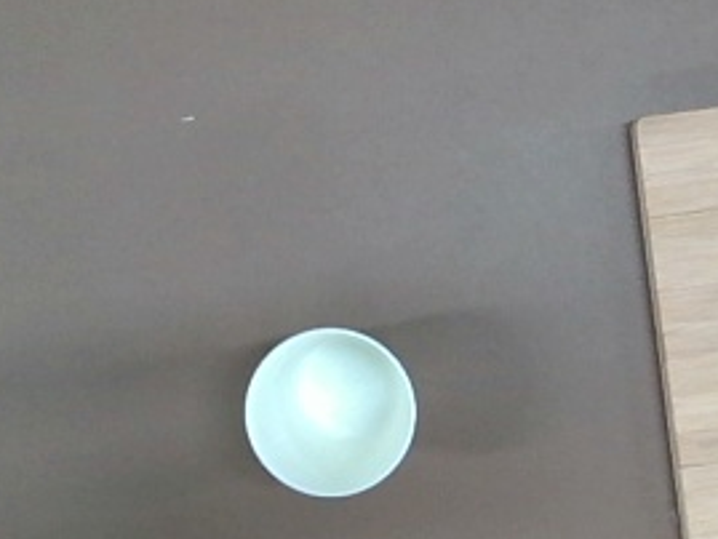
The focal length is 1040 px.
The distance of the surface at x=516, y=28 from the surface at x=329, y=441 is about 23.5 cm.
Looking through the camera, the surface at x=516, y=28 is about 53.5 cm away.
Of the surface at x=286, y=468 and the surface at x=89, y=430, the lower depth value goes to the surface at x=286, y=468.
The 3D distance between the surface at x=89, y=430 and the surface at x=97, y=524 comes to 4.9 cm.
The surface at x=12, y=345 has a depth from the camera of 55.8 cm.
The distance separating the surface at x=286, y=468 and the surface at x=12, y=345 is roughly 17.3 cm.
